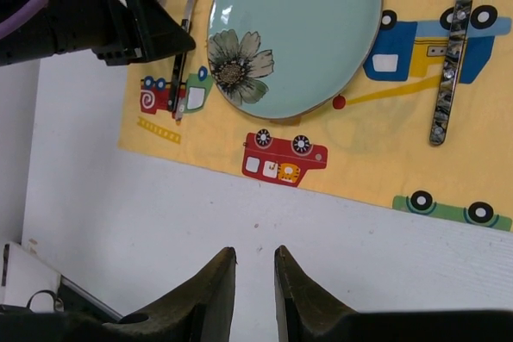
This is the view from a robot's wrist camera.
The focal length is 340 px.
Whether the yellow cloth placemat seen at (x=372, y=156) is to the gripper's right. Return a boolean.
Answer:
true
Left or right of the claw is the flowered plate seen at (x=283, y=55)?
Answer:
right
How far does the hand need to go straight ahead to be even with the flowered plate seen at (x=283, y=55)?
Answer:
271 millimeters
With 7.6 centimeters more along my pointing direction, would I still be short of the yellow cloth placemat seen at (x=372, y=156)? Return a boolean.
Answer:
true
